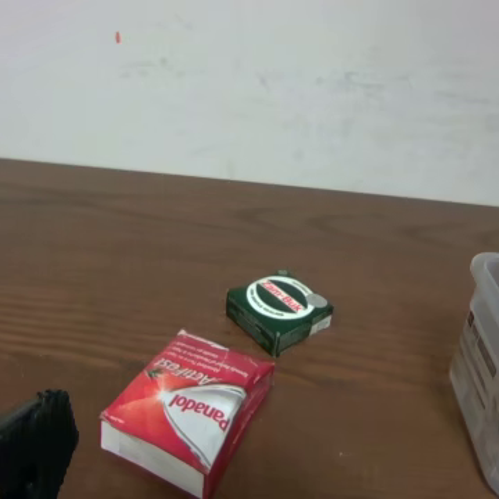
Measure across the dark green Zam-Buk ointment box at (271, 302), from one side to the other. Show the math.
Physical size ≈ 6.1 cm
Edges: (251, 284), (307, 336)
Apparent size = √((307 - 251)² + (336 - 284)²) = 76 px
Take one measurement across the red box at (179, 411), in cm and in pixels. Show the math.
Physical size ≈ 8.2 cm
Edges: (149, 470), (215, 343)
Apparent size = √((215 - 149)² + (470 - 343)²) = 143 px
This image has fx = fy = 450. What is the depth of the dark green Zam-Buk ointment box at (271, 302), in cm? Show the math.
Depth = focal length · physical size / apparent size = 450 · 6.1 / 76 = 36.1 cm
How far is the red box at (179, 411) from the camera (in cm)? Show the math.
Depth = focal length · physical size / apparent size = 450 · 8.2 / 143 = 25.8 cm
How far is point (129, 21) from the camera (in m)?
0.521
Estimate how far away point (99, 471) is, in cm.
25.3
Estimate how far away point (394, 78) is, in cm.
54.4
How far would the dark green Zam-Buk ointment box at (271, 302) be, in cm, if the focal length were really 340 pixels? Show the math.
Depth = focal length · physical size / apparent size = 340 · 6.1 / 76 = 27.3 cm
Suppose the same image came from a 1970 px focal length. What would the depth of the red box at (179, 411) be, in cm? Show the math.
Depth = focal length · physical size / apparent size = 1970 · 8.2 / 143 = 113.0 cm
